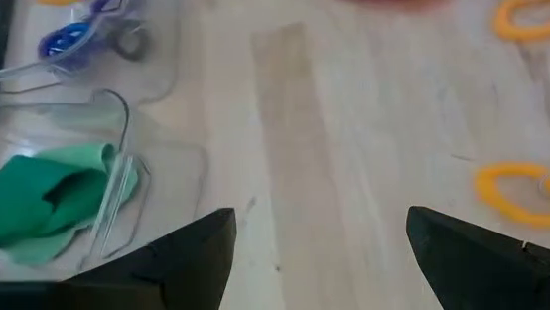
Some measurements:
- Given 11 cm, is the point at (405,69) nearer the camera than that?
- no
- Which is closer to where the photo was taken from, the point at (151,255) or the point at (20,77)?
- Checking the point at (151,255) against the point at (20,77), the one with less depth is the point at (151,255).
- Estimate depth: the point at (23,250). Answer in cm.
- Looking through the camera, the point at (23,250) is about 28.0 cm away.
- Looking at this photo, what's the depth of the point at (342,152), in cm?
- The camera is separated from the point at (342,152) by 24.3 cm.
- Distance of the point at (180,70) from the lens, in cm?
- The depth at the point at (180,70) is 31.6 cm.
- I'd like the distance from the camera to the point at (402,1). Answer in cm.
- The depth at the point at (402,1) is 26.6 cm.
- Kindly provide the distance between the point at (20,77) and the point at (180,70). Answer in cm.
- The point at (20,77) and the point at (180,70) are 22.7 cm apart.
